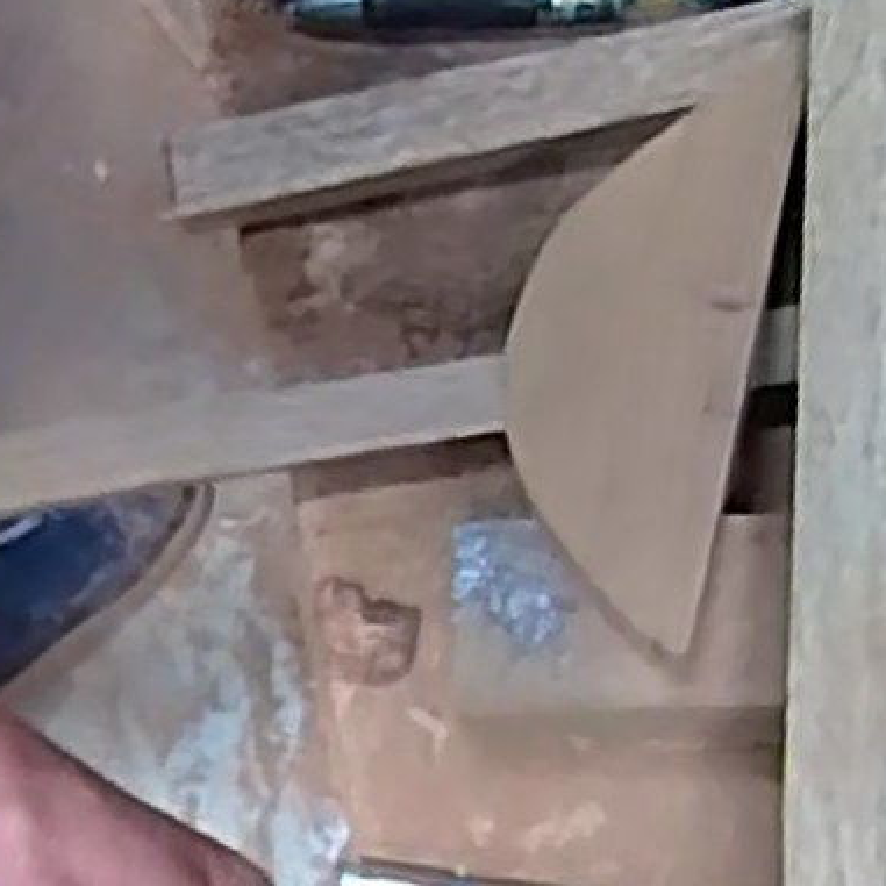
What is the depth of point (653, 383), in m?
0.330
